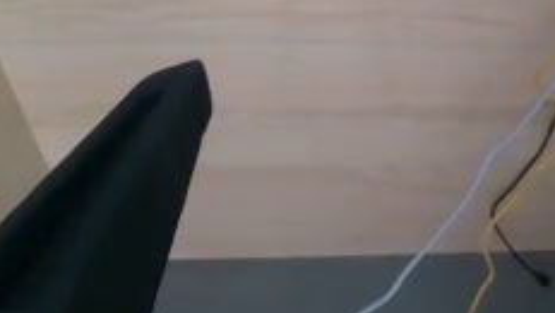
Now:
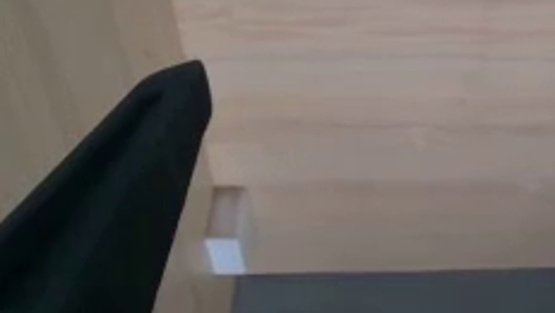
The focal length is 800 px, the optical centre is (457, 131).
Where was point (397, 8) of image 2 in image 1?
out of view
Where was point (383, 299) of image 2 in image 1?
[239, 280]
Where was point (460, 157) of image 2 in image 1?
[291, 140]
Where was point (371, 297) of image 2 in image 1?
[227, 277]
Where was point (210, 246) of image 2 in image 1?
hidden
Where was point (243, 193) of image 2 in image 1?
hidden
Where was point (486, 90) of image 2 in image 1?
[299, 72]
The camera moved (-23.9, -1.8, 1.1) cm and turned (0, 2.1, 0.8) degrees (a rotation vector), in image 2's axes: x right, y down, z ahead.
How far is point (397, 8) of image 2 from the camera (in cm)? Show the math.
Same point in image 1: out of view, so can't triangulate
Depth by eye: about 76.7 cm
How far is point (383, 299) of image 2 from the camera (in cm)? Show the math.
Same point in image 1: (239, 280)
Lens distortion: small
Corrected for the turn = (239, 280) rotated by (0, -2.1, -0.8) degrees = (209, 285)
Shift in x = 209 - 383 = -174 px
Pixels from centre = 209 - 457 = -248 px
Depth = (focal length * move right - pixels from centre * move ahead) / shift = (800 * (-23.9) - (-248) * 1.1) / (-174) = (-19120 - (-272.8)) / (-174) = -18847.2 / (-174) = 108.3 cm
